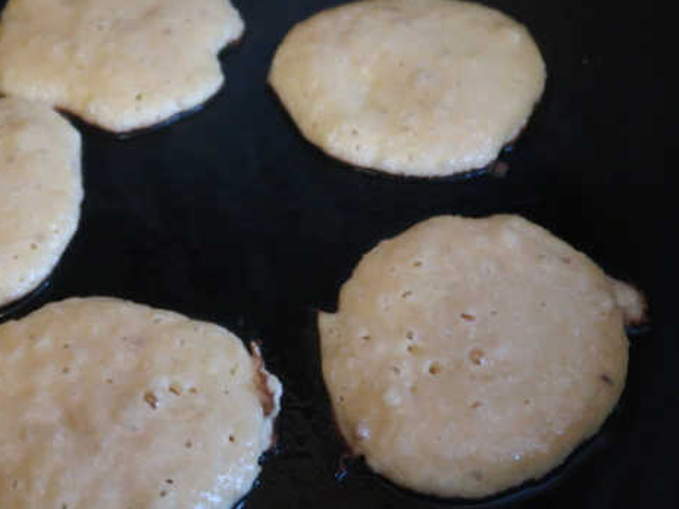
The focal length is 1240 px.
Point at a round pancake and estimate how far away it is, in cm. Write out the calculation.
Location: (475, 353)
Endpoints: (331, 394), (640, 306)
Size in the image = sqrt((640 - 331)**2 + (394 - 306)**2) = 321 px
Actual size ~ 8.3 cm
Depth = focal length * actual size / size in the image = 1240 * 8.3 / 321 = 32.1 cm
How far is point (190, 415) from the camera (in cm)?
31.5
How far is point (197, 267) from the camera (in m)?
0.353
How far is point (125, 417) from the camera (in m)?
0.315
